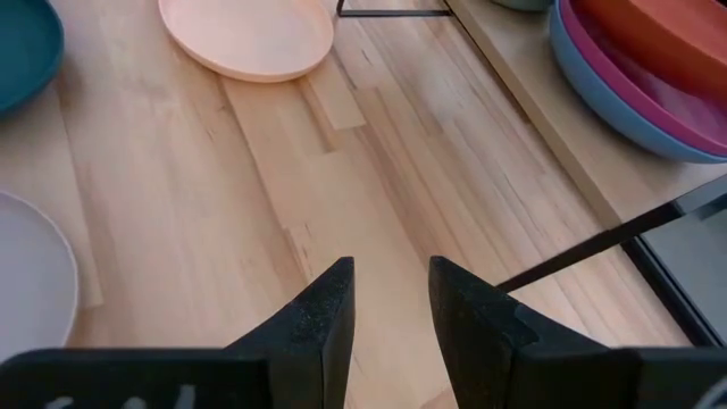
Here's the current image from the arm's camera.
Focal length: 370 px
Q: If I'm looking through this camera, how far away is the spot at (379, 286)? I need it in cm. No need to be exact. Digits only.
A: 33
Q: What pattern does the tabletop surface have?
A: It has a wood grain pattern made of joined strips in lighter and darker tan shades.
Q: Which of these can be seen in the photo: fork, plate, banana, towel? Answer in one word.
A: Plate
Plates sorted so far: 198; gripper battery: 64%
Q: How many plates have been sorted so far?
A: So far, 198 plates have been sorted.
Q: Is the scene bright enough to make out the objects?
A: Yes, the scene is lit well enough to make out the objects clearly.
